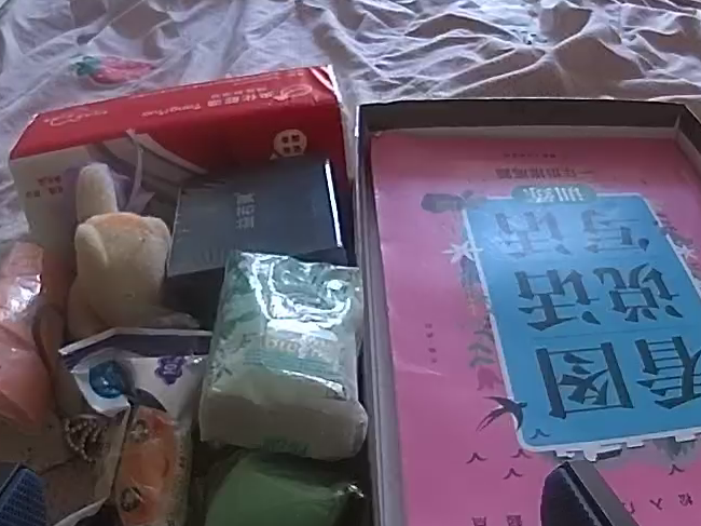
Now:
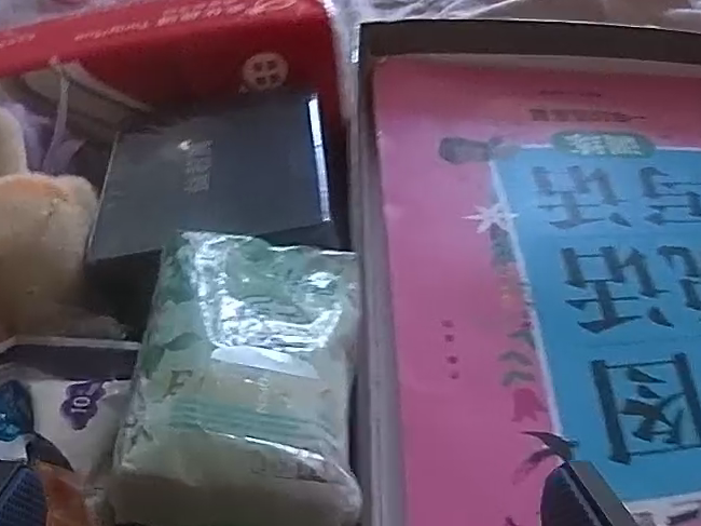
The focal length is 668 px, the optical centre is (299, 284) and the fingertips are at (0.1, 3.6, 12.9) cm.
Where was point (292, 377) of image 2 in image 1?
[321, 339]
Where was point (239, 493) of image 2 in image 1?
[289, 409]
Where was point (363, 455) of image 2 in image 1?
[369, 401]
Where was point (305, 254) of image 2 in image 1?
[325, 268]
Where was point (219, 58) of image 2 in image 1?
[255, 133]
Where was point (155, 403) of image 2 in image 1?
[232, 353]
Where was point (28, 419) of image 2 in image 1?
[126, 384]
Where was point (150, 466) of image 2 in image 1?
[231, 389]
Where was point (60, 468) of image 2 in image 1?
[157, 410]
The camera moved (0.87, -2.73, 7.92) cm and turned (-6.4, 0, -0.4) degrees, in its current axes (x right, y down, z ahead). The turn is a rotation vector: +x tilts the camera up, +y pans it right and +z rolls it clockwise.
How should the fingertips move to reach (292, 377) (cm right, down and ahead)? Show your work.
In image 1: (321, 339)
Lens distortion: small
Corrected for the turn = (321, 339) rotated by (6.4, 0, 0.4) degrees = (321, 264)
Disparity in y = 264 − 377 = -113 px
Pixels from centre = 264 − 284 = -20 px
Depth = (focal length × move down − pixels from centre × move ahead) / disparity = (668 × (-2.73) − (-20) × 7.92) / (-113) = (-1823.64 − (-158.4)) / (-113) = -1665.24 / (-113) = 14.7 cm
Right of the camera = (x − centre x) × depth / focal length = (292 − 299) × 14.7 / 668 = -0.2 cm
Down from the camera = (y − centre y) × depth / focal length = (377 − 284) × 14.7 / 668 = 2.0 cm
Offset = (right, down, depth) − fingertips = (-0.2, 2.0, 14.7) − (0.1, 3.6, 12.9) = (-0.3, -1.6, 1.8) cm
If I closed now, would that point be between the fingertips? no
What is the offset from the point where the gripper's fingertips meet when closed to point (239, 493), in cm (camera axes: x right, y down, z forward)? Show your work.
In image 1: (289, 409)
Lens distortion: small
Corrected for the turn = (289, 409) rotated by (6.4, 0, 0.4) degrees = (289, 333)
Disparity in y = 333 − 493 = -160 px
Pixels from centre = 333 − 284 = 49 px
Depth = (focal length × move down − pixels from centre × move ahead) / disparity = (668 × (-2.73) − 49 × 7.92) / (-160) = (-1823.64 − 388.08) / (-160) = -2211.72 / (-160) = 13.8 cm
Right of the camera ≈ -1.3 cm
Down from the camera ≈ 4.5 cm
Offset = (right, down, depth) − fingertips = (-1.3, 4.5, 13.8) − (0.1, 3.6, 12.9) = (-1.4, 0.9, 0.9) cm
If I closed now, would that point be between the fingertips? maybe
